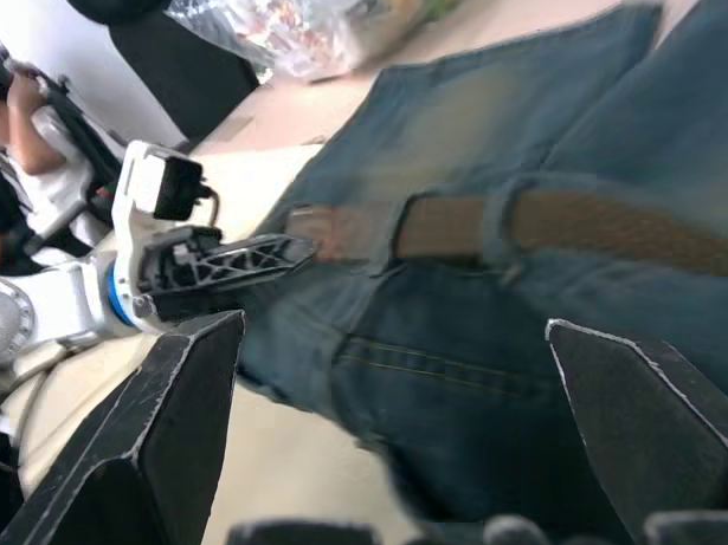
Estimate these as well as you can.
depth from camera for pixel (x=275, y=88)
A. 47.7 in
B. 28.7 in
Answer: B
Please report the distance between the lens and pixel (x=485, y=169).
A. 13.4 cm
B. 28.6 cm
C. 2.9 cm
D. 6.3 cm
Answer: B
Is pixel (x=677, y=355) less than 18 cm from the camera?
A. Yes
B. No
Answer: A
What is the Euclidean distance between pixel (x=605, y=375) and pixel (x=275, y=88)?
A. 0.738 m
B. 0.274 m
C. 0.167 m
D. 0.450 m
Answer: A
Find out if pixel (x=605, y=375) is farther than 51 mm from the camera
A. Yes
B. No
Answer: A
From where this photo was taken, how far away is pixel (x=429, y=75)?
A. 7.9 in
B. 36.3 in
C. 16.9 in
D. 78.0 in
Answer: C
